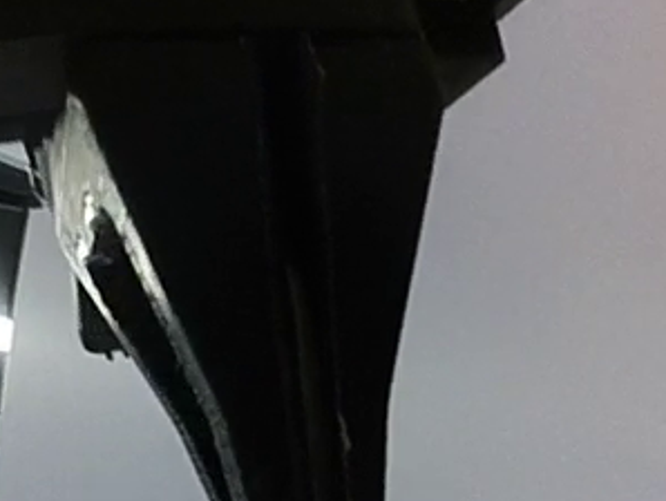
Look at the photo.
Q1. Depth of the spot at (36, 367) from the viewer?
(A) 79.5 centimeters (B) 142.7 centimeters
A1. (A)

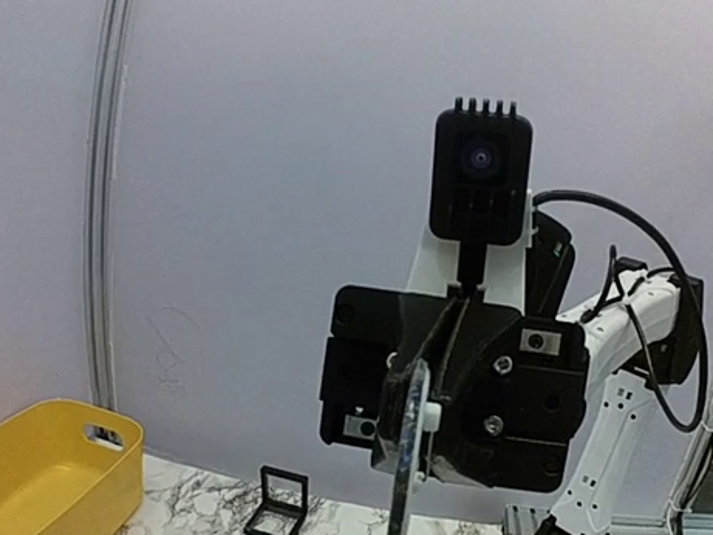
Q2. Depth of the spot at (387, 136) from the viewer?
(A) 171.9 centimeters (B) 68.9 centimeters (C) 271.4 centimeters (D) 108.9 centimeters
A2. (B)

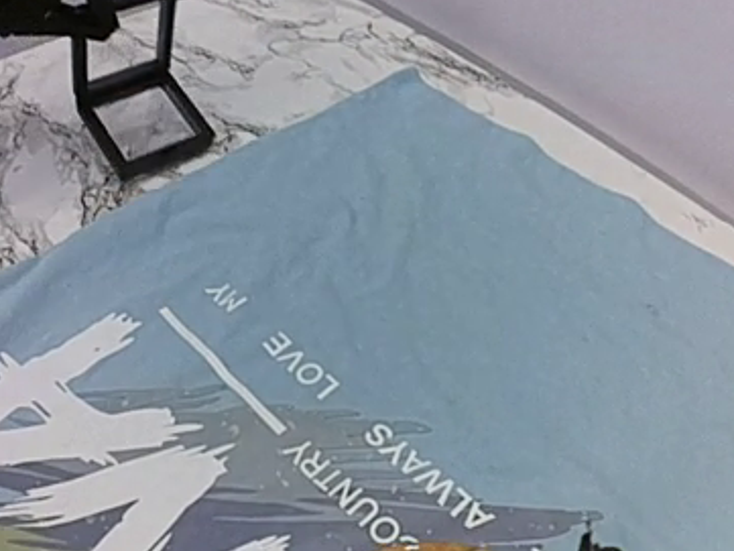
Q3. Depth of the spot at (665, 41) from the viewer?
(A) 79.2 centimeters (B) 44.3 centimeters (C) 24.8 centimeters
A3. (B)

